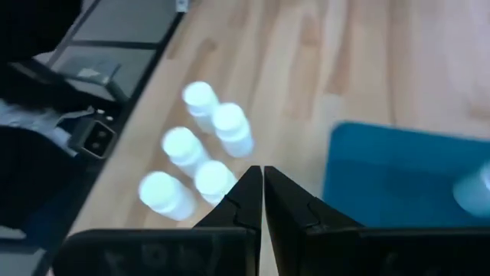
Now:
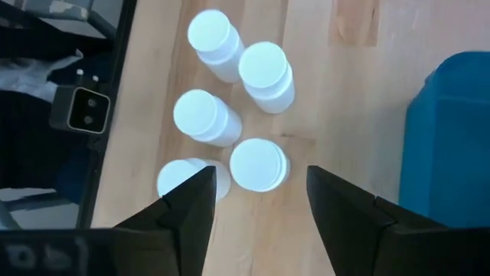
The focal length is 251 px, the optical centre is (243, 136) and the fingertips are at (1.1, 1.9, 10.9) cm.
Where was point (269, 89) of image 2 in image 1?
[231, 132]
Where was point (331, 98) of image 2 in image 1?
[278, 152]
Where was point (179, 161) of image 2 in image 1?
[161, 173]
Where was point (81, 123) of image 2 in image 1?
[90, 147]
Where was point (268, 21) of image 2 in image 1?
[241, 97]
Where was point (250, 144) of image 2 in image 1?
[212, 164]
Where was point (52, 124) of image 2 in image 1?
[70, 144]
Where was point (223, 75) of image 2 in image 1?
[203, 125]
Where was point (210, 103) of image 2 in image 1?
[189, 136]
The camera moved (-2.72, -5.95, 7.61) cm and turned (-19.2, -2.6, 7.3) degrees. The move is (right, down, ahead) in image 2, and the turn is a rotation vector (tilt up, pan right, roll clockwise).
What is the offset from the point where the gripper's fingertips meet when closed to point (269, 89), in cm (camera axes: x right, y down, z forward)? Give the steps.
Same point in image 1: (231, 132)
Lens distortion: small
With the camera's turn undone = (231, 132) rotated by (19.2, 2.6, -7.3) degrees = (236, 45)
Shift in y = 45 - 89 = -44 px
Pixels from centre = 45 - 136 = -91 px
Depth = (focal length × move down - pixels from centre × move ahead) / shift = (251 × (-5.95) - (-91) × 7.61) / (-44) = (-1493.45 - (-692.51)) / (-44) = -800.94 / (-44) = 18.2 cm
Right of the camera = (x - centre x) × depth / focal length = (269 - 243) × 18.2 / 251 = 1.9 cm
Down from the camera = (y - centre y) × depth / focal length = (89 - 136) × 18.2 / 251 = -3.4 cm
Offset = (right, down, depth) - fingertips = (1.9, -3.4, 18.2) - (1.1, 1.9, 10.9) = (0.8, -5.3, 7.3) cm
Between the fingers? no
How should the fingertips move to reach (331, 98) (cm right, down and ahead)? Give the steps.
Same point in image 1: (278, 152)
Lens distortion: small
With the camera's turn undone = (278, 152) rotated by (19.2, 2.6, -7.3) degrees = (288, 60)
Shift in x = 288 - 331 = -43 px
Pixels from centre = 288 - 243 = 45 px
Depth = (focal length × move right - pixels from centre × move ahead) / shift = (251 × (-2.72) - 45 × 7.61) / (-43) = (-682.72 - 342.45) / (-43) = -1025.17 / (-43) = 23.8 cm
Right of the camera = (x - centre x) × depth / focal length = (331 - 243) × 23.8 / 251 = 8.3 cm
Down from the camera = (y - centre y) × depth / focal length = (98 - 136) × 23.8 / 251 = -3.6 cm
Offset = (right, down, depth) - fingertips = (8.3, -3.6, 23.8) - (1.1, 1.9, 10.9) = (7.2, -5.5, 12.9) cm
Between the fingers? no
